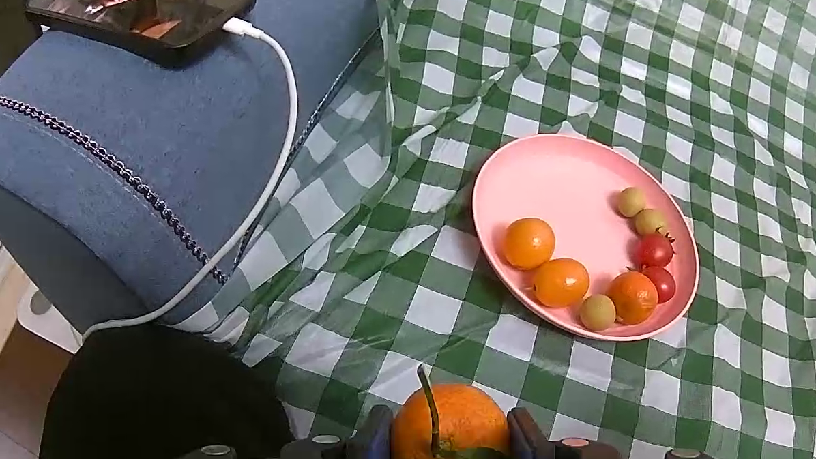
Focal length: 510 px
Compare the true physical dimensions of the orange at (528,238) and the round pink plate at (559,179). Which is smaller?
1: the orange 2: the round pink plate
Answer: 1
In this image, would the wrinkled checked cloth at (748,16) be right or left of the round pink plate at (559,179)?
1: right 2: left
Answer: 1
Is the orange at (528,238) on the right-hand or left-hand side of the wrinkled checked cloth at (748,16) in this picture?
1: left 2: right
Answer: 1
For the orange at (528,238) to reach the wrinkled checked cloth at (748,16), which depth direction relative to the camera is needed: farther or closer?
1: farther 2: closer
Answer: 1
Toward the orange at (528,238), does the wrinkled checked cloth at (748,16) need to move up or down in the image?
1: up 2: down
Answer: 2
